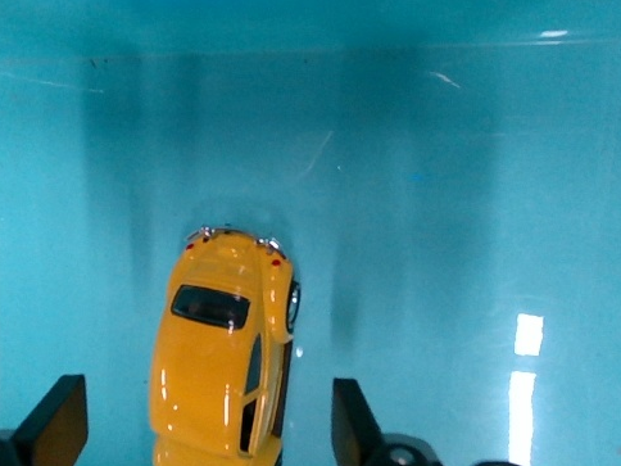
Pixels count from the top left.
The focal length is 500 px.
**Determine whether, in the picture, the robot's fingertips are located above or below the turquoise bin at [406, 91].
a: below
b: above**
a

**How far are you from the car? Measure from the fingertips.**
0.3 in

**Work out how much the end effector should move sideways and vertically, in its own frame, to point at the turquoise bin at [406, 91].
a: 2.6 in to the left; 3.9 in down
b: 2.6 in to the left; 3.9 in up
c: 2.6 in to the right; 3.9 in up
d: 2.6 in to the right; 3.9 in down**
c

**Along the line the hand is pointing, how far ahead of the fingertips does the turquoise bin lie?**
0.5 in

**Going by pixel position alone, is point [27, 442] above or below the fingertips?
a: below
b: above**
a

